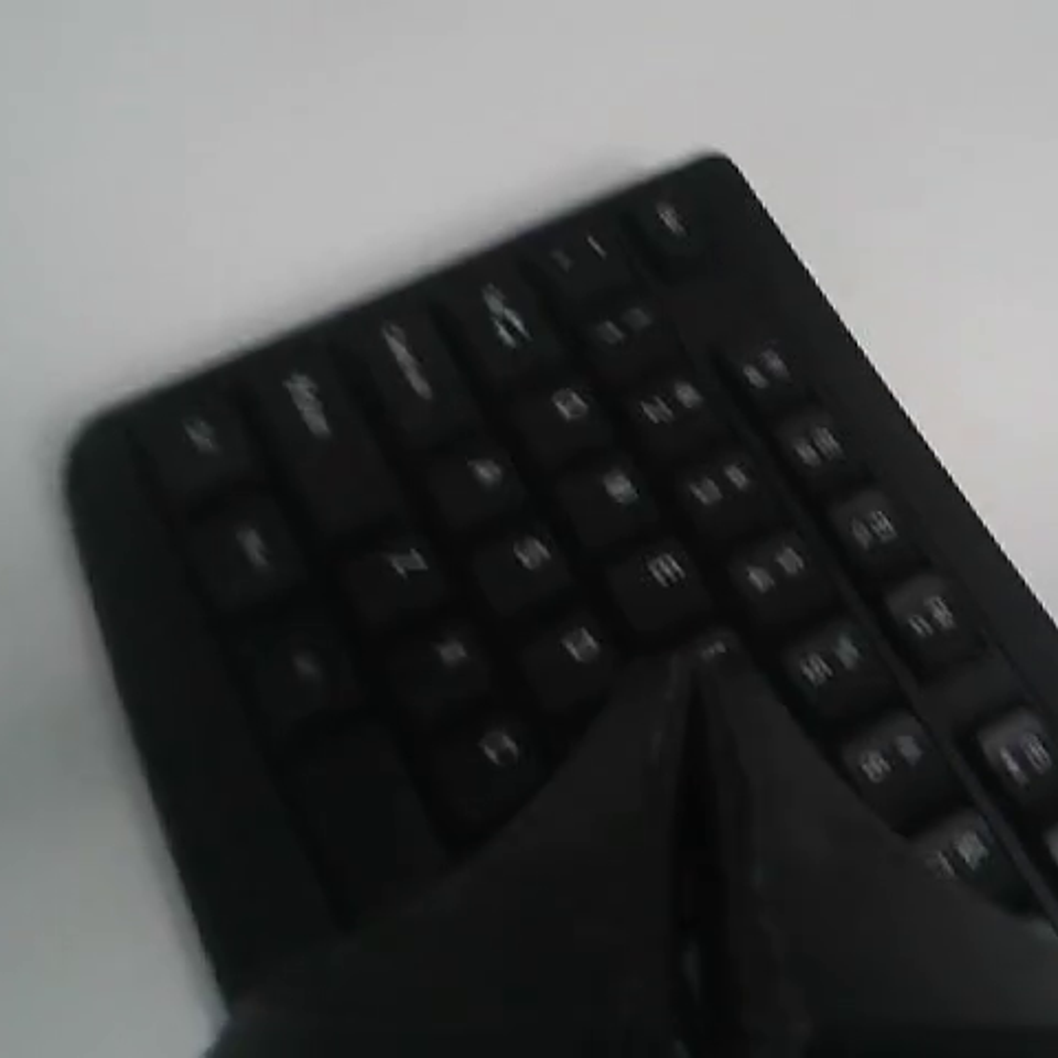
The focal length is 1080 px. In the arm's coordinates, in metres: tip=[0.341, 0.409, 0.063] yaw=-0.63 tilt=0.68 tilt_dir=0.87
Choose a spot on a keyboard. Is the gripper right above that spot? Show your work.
Keyboard: pixel (386, 541)
Where the gripper would land: (651, 814)
Gap right in the picture ~ -0.047 m
Gap up in the picture ~ 0.044 m
Picture right, in the arm's axes = (cos(yaw), sin(yaw)) = (cos(-0.63), sin(-0.63)) = (0.808, -0.589)
Picture up, in the arm's axes = (-sin(yaw), cos(yaw)) = (0.589, 0.808)
Move = gap right * picture right + gap up * picture up = -0.047 * (0.808, -0.589) + 0.044 * (0.589, 0.808) = (-0.012, 0.063) m
Target = tip + move = (0.341, 0.409) + (-0.012, 0.063) = (0.329, 0.472) m
Length of the move = sqrt((-0.012)**2 + 0.063**2) = 0.064 m
Lined up (within 0.02 m)? 0.064 >= 0.02, so no
